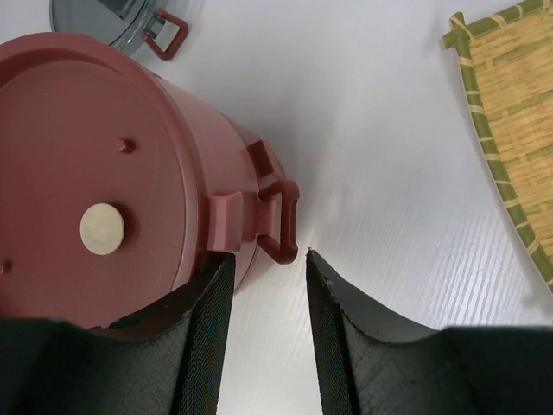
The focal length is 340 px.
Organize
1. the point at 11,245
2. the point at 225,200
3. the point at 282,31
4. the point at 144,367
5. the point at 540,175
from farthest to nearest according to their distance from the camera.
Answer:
the point at 282,31, the point at 540,175, the point at 11,245, the point at 225,200, the point at 144,367

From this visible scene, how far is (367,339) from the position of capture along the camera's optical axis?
0.064m

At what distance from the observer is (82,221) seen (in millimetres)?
140

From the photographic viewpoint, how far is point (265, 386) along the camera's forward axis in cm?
29.2

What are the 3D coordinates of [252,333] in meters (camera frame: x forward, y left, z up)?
(0.294, 0.021, -0.107)

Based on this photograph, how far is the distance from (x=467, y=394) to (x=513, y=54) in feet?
0.875

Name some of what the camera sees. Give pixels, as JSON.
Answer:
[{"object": "red side handle", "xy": [280, 220]}]

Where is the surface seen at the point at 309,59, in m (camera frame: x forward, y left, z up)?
(0.275, -0.027, 0.123)

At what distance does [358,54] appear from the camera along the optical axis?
10.40 inches

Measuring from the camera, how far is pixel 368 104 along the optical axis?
263 mm

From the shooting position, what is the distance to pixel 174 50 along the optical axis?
0.304 m

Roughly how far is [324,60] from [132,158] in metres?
0.195

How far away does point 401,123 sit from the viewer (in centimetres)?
25.6

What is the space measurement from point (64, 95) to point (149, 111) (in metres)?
0.044

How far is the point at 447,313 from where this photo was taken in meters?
0.250

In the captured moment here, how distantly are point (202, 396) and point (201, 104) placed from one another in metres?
0.134

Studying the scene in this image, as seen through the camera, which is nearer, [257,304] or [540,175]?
[540,175]

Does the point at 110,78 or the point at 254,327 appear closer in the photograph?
the point at 110,78
